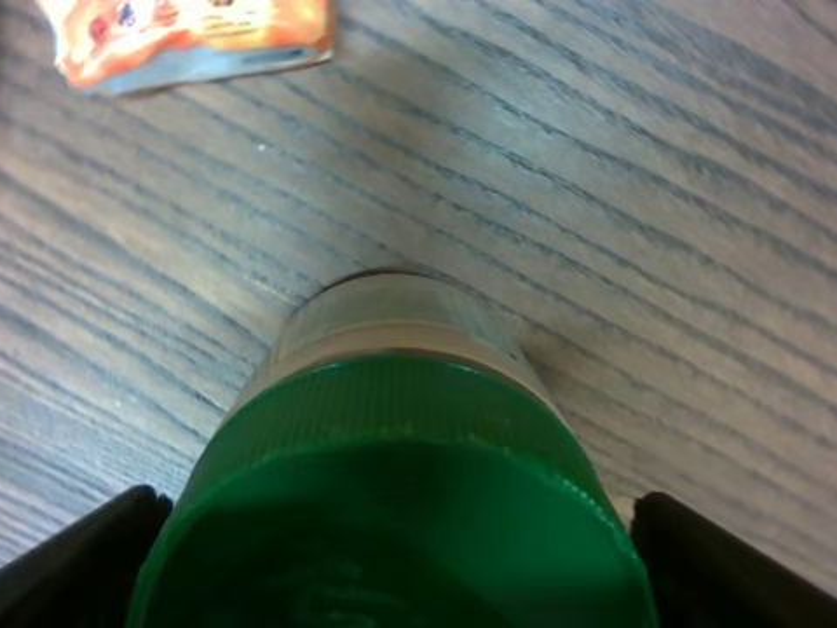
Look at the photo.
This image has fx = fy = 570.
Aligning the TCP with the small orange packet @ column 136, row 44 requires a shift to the left.
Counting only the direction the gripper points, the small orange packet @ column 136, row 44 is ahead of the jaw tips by 0.04 m.
